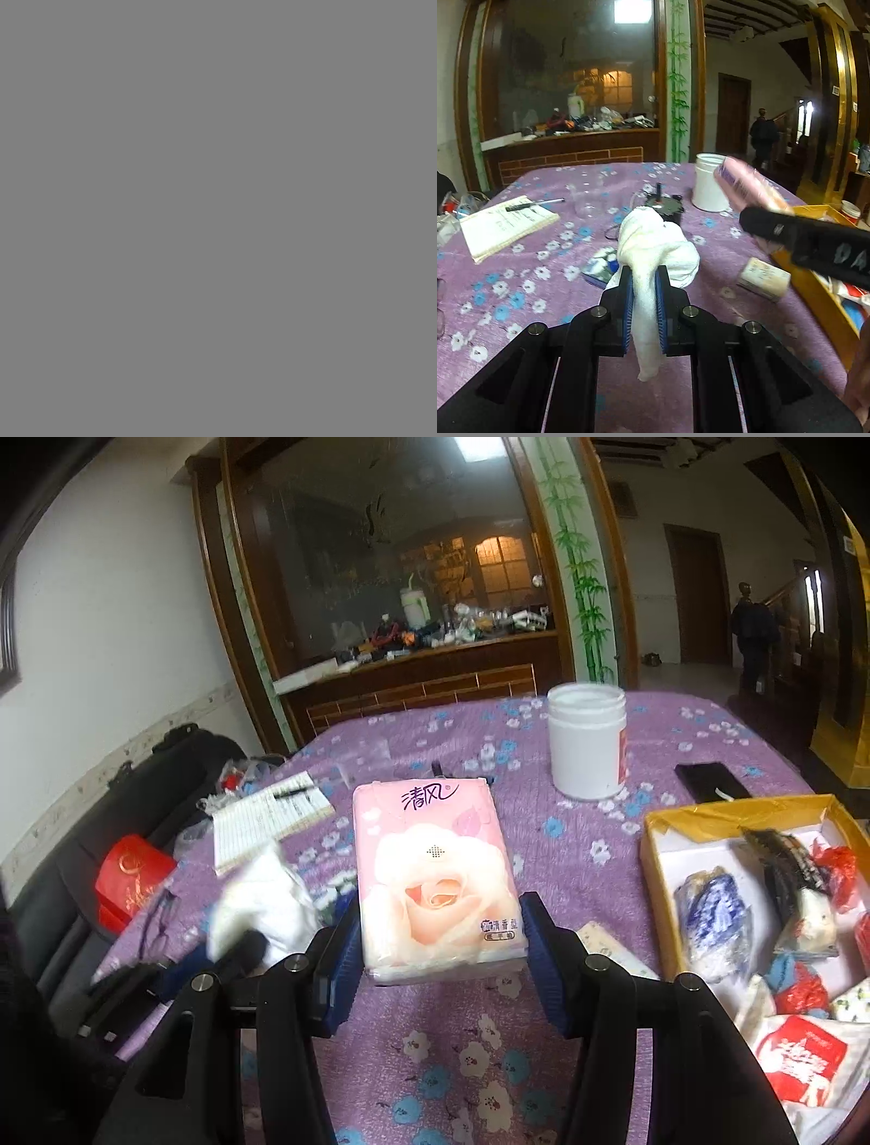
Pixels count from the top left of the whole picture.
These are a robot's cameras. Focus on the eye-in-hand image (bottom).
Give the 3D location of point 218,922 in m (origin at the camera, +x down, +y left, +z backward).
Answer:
(0.051, 0.104, -0.123)

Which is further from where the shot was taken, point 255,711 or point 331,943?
point 255,711

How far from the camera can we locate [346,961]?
81 mm

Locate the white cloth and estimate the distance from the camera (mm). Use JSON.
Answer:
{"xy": [261, 905], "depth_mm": 131}

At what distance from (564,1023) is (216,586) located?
6.287 feet

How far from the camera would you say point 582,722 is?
0.937 feet

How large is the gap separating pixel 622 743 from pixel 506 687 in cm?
90.9

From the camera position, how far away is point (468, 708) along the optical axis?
61.7 cm

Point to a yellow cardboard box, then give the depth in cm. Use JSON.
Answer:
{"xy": [659, 873], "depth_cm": 17.6}

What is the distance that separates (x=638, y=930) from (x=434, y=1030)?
0.151m

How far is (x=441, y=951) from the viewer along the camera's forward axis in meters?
0.094

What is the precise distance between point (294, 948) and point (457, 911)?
83 millimetres

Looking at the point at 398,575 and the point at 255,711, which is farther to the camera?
the point at 255,711

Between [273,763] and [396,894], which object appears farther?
[273,763]

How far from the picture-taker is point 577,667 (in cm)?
116.1

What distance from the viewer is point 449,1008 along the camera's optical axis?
0.183 metres

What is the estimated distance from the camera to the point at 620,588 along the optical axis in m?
0.842

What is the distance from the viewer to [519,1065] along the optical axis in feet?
0.469

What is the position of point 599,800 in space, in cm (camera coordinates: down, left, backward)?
(-1.2, -16.3, -32.4)
